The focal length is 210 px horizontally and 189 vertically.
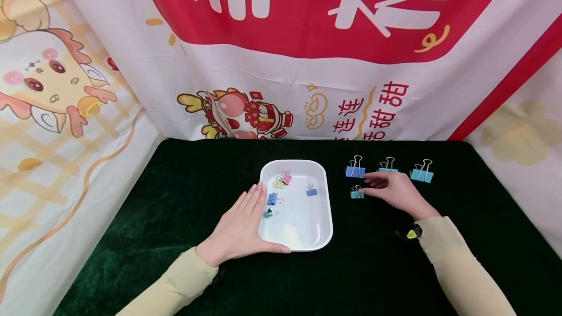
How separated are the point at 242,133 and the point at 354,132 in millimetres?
363

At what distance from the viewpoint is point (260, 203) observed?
0.461 meters

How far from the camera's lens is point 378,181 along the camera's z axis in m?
0.534

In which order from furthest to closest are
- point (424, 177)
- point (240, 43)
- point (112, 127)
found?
point (424, 177) → point (112, 127) → point (240, 43)

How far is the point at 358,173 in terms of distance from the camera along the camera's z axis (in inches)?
23.09

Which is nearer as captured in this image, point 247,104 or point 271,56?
point 271,56

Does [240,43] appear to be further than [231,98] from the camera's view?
No

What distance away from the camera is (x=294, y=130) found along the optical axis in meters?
0.675

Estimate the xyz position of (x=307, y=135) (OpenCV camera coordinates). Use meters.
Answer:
(0.072, -0.081, 0.698)

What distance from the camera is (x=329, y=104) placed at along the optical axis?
0.585 metres

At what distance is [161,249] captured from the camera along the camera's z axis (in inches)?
18.59

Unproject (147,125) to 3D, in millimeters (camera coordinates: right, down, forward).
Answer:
(-419, -110, 641)

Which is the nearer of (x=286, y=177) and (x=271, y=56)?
(x=271, y=56)

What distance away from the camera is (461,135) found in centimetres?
68.8

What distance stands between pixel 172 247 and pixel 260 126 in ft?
1.440

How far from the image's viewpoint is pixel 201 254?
35.7 cm

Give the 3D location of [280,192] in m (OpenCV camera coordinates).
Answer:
(-0.013, 0.105, 0.566)

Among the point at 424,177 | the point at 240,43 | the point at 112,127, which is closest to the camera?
the point at 240,43

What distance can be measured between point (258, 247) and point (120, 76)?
578 mm

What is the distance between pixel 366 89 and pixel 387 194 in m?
0.298

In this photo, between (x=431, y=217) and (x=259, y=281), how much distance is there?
1.177 feet

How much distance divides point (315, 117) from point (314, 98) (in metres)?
0.072

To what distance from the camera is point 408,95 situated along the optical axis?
54.0 cm
